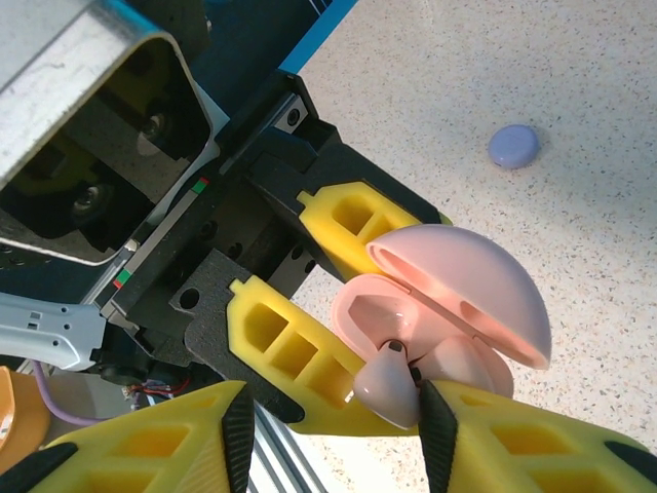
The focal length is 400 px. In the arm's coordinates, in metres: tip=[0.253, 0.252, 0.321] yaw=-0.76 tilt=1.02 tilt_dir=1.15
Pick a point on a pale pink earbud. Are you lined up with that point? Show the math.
Pale pink earbud: pixel (384, 385)
Spot straight below the gripper: (351, 403)
Gap right in the picture ≈ 0.014 m
Gap up in the picture ≈ 0.001 m
Picture right, in the arm's axes = (cos(yaw), sin(yaw)) = (cos(-0.76), sin(-0.76)) = (0.725, -0.689)
Picture up, in the arm's axes = (-sin(yaw), cos(yaw)) = (0.689, 0.725)
Move = gap right × picture right + gap up × picture up = 0.014 × (0.725, -0.689) + 0.001 × (0.689, 0.725) = (0.011, -0.009) m
Goal = tip + move = (0.253, 0.252) + (0.011, -0.009) = (0.264, 0.243) m
Distance to move = √(0.011² + (-0.009)²) = 0.014 m
Lined up (within 0.02 m)? 0.014 < 0.02, so yes
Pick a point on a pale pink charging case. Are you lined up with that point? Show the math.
Pale pink charging case: pixel (455, 285)
Spot straight below the gripper: (351, 403)
Gap right in the picture ≈ 0.032 m
Gap up in the picture ≈ 0.020 m
Picture right, in the arm's axes = (cos(yaw), sin(yaw)) = (cos(-0.76), sin(-0.76)) = (0.725, -0.689)
Picture up, in the arm's axes = (-sin(yaw), cos(yaw)) = (0.689, 0.725)
Move = gap right × picture right + gap up × picture up = 0.032 × (0.725, -0.689) + 0.020 × (0.689, 0.725) = (0.037, -0.008) m
Goal = tip + move = (0.253, 0.252) + (0.037, -0.008) = (0.290, 0.244) m
Distance to move = √(0.037² + (-0.008)²) = 0.038 m
Lined up (within 0.02 m)? 0.038 ≥ 0.02, so no
